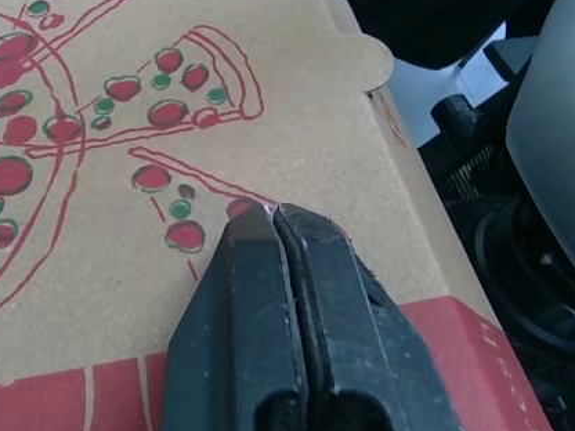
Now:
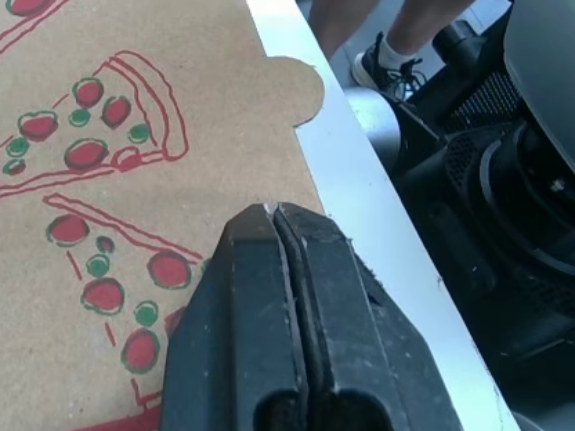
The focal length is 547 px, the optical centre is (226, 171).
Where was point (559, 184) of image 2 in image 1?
[547, 258]
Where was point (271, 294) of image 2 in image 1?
on the gripper
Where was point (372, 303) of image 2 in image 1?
on the gripper
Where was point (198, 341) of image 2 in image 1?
on the gripper
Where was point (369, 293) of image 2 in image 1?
on the gripper
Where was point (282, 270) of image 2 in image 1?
on the gripper
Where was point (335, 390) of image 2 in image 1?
on the gripper
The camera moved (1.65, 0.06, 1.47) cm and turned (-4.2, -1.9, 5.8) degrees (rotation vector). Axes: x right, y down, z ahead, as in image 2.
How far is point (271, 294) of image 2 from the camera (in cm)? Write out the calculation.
In image 1: it moves with the camera, so can't triangulate
Depth ≈ 6.5 cm
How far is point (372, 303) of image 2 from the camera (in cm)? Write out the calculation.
In image 1: it moves with the camera, so can't triangulate
Depth ≈ 6.7 cm
